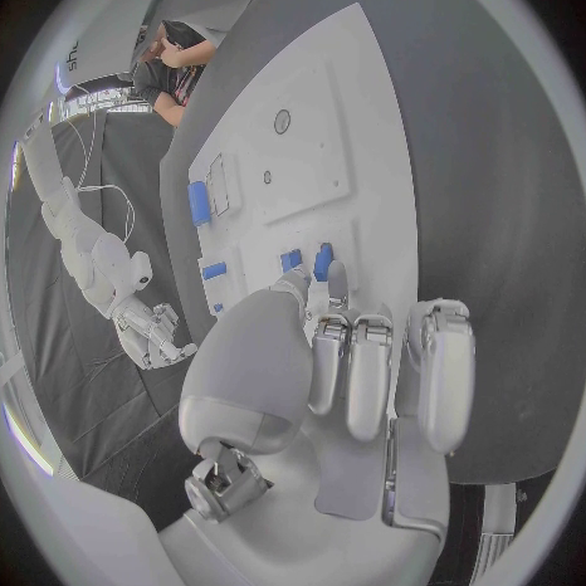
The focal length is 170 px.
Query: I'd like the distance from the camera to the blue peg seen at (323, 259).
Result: 14.2 centimetres
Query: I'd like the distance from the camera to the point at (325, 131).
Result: 12.2 centimetres
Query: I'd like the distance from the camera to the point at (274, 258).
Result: 19.8 centimetres
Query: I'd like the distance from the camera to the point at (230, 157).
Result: 20.7 centimetres
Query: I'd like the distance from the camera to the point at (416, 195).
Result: 10.3 centimetres
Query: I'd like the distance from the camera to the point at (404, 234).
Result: 11.4 centimetres
